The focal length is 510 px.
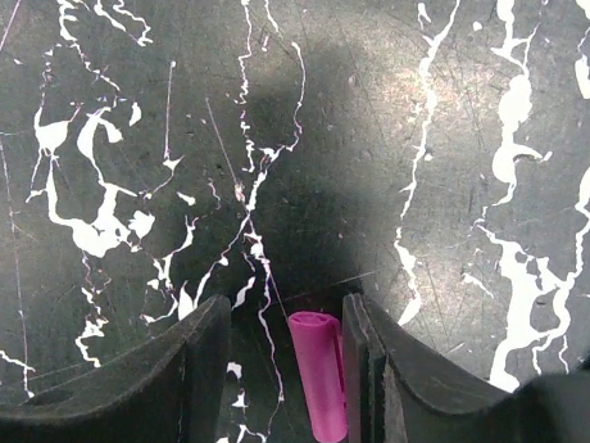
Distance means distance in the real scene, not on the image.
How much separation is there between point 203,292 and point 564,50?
0.121 m

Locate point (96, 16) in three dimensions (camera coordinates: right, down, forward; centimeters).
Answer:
(-5.1, -5.3, 13.5)

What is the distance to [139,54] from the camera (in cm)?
13.7

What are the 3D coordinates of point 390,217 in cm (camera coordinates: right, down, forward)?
(2.7, -0.1, 14.4)

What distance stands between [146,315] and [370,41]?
10.1cm

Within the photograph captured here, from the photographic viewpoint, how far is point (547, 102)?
0.446ft

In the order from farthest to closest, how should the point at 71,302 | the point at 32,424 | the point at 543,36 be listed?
the point at 71,302 → the point at 543,36 → the point at 32,424

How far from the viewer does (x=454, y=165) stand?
0.461 feet

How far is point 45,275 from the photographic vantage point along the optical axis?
15.2 centimetres

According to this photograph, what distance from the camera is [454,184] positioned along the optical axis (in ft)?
0.465

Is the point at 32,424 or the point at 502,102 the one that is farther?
the point at 502,102

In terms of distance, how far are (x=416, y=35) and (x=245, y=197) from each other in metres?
0.063

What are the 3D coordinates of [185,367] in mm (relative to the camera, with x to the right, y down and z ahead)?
(-21, 28, 96)

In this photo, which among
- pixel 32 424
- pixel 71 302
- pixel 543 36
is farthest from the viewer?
pixel 71 302

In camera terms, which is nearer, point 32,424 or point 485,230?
point 32,424

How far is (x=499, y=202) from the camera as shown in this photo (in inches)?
5.61

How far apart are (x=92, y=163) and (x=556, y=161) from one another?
5.11 inches

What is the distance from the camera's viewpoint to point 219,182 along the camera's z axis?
0.144 meters

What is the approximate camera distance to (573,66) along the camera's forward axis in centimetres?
13.4

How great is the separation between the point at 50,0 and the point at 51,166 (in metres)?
0.043

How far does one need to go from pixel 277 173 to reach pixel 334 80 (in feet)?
0.097

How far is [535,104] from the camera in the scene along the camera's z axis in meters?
0.136

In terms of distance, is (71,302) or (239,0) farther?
(71,302)
